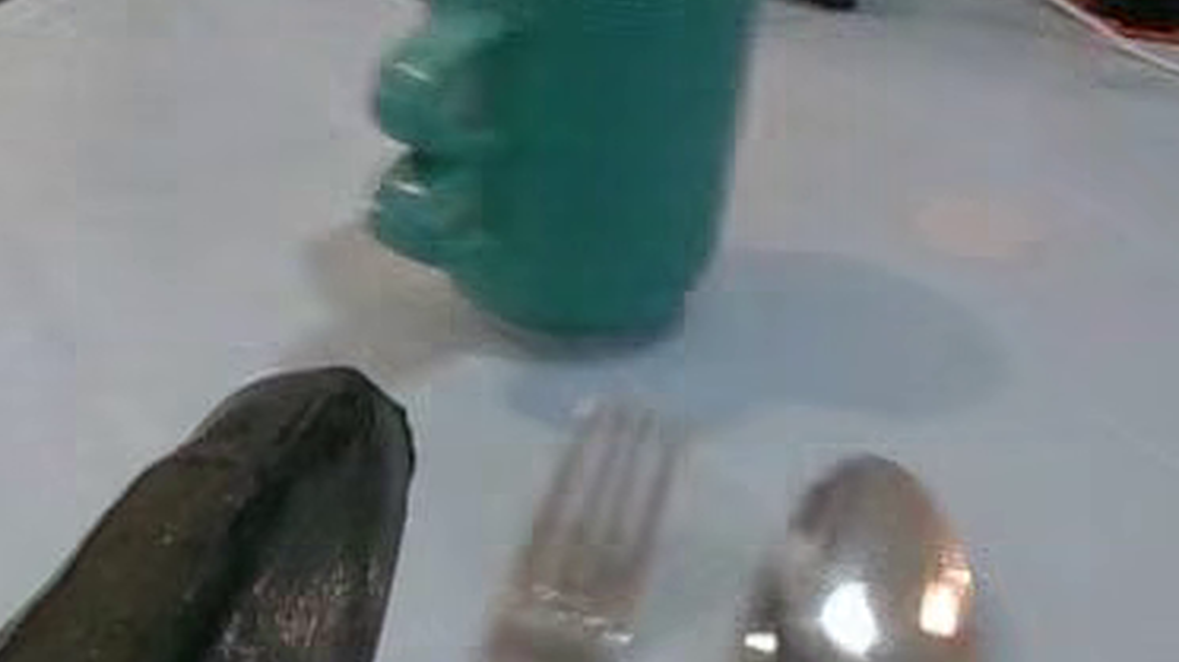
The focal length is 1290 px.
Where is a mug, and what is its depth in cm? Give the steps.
Location: (594, 109)
Endpoints: (379, 79), (734, 147)
Apparent size = sqrt((734 - 379)**2 + (147 - 79)**2) = 361 px
True size ~ 7.9 cm
Depth = focal length * true size / apparent size = 1290 * 7.9 / 361 = 28.2 cm
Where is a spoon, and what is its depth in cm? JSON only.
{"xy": [860, 619], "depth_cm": 21.9}
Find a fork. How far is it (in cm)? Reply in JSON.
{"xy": [527, 644], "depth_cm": 22.4}
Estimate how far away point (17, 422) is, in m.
0.259
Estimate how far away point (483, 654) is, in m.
0.222
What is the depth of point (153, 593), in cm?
6.6
